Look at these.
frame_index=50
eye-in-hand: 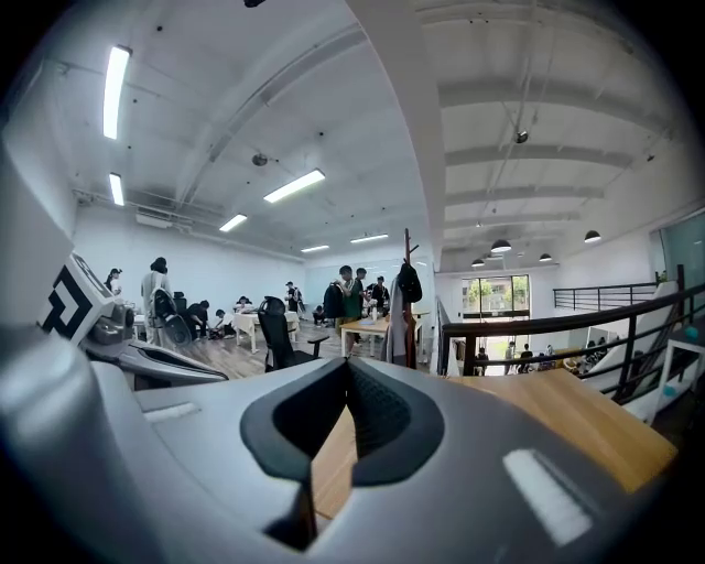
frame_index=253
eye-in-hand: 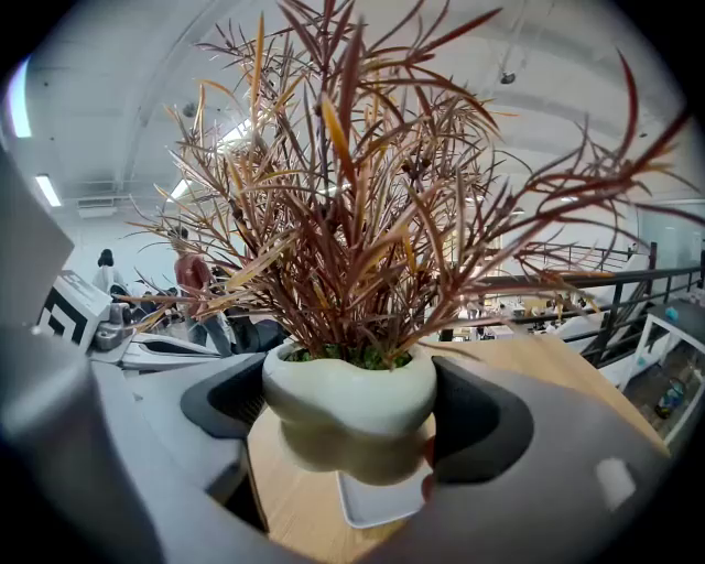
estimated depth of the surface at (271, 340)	1.3m
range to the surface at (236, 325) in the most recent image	1.2m
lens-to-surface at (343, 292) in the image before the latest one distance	2.9m
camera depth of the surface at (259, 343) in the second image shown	1.2m
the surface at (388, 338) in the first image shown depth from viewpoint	1.2m
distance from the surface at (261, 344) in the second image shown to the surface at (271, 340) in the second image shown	0.1m
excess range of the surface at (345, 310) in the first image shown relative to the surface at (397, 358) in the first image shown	1.7m
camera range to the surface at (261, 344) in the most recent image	1.2m
